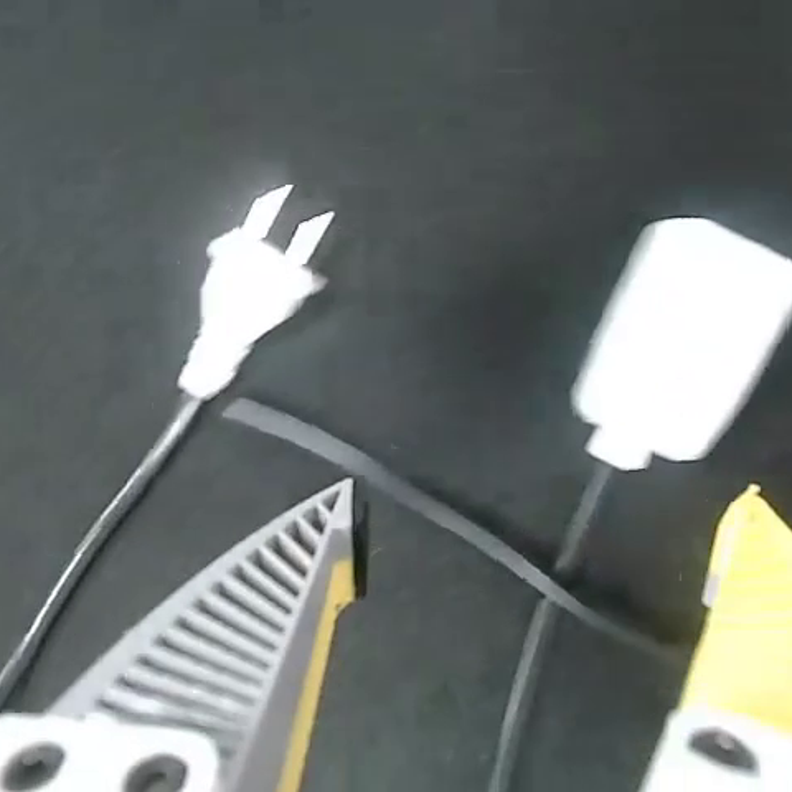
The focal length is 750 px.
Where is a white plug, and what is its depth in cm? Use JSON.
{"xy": [258, 284], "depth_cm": 19.3}
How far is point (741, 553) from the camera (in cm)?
11.2
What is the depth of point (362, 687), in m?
0.19
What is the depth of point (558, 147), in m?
0.19
